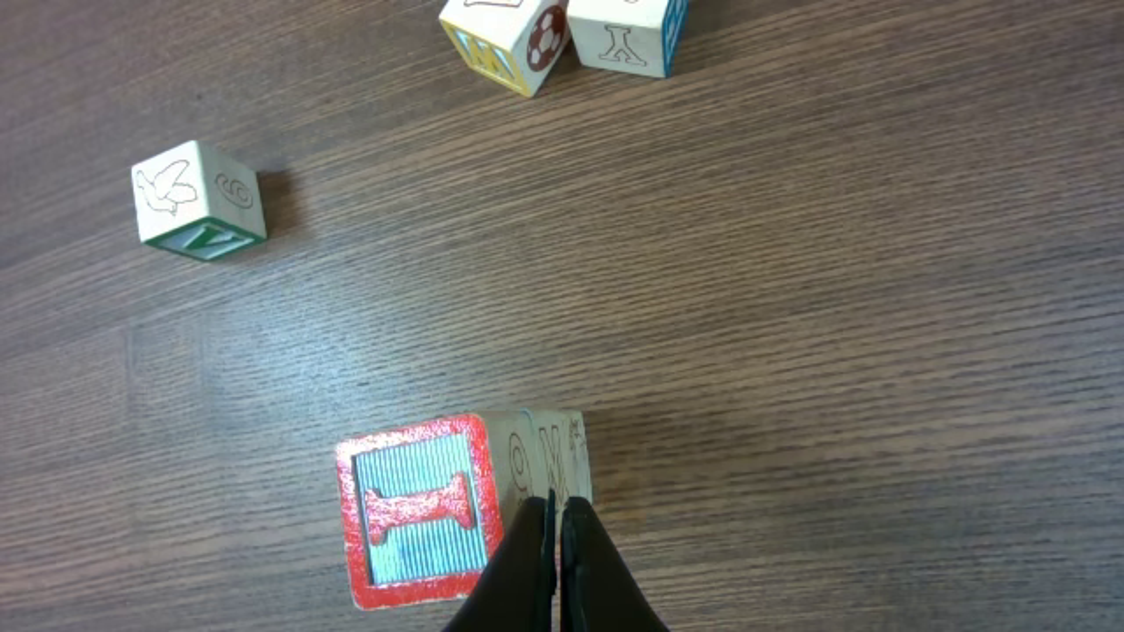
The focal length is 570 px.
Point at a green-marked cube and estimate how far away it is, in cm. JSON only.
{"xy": [197, 193], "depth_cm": 19.6}
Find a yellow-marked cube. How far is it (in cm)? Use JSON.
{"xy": [510, 34], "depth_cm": 17.7}
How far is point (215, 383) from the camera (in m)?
0.219
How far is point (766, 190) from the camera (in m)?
0.183
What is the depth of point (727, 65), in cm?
19.2
